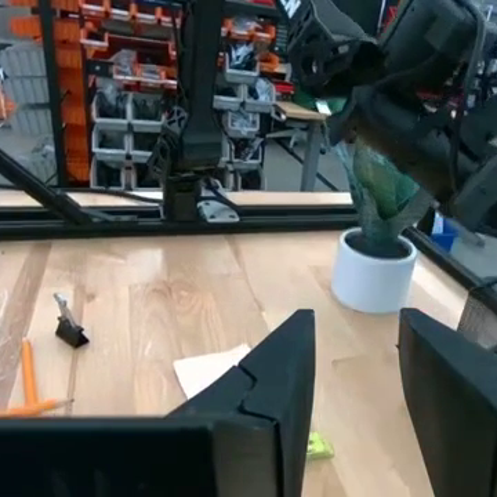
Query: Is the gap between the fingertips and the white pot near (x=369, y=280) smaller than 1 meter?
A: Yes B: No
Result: A
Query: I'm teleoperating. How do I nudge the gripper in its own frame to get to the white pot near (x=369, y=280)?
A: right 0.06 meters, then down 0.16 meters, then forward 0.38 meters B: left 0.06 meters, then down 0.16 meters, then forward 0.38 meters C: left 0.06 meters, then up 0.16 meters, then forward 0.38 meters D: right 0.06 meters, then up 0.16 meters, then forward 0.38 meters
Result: A
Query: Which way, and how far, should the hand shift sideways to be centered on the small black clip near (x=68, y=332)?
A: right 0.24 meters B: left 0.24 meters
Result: B
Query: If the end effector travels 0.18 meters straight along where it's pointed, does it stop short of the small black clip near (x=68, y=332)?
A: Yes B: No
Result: A
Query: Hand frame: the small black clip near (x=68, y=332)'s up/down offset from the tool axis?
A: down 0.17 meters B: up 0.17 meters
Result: A
